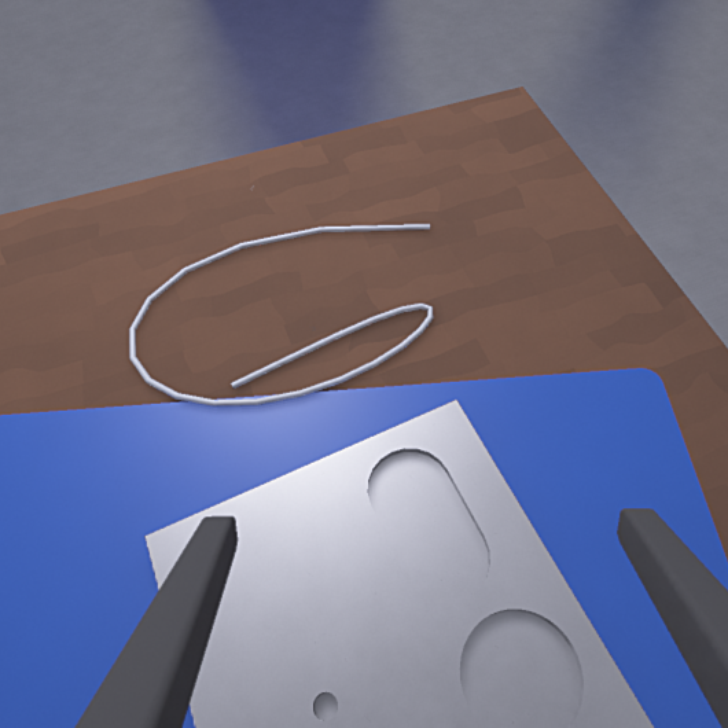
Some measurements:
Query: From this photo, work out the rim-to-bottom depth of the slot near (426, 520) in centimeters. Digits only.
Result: 0.5
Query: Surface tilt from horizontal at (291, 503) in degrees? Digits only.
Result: 0
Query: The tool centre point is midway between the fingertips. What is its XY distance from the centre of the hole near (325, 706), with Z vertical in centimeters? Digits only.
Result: 4.4
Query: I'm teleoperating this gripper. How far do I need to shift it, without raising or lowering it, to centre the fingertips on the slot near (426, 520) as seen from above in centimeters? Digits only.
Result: 4.5
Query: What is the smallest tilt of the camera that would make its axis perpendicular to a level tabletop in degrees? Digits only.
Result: 31
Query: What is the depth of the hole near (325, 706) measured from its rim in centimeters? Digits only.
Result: 0.5
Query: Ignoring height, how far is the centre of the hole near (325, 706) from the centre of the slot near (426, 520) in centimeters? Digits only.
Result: 8.5
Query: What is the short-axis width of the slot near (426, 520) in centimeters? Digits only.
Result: 4.0
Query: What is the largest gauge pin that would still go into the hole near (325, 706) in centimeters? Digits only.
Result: 1.0
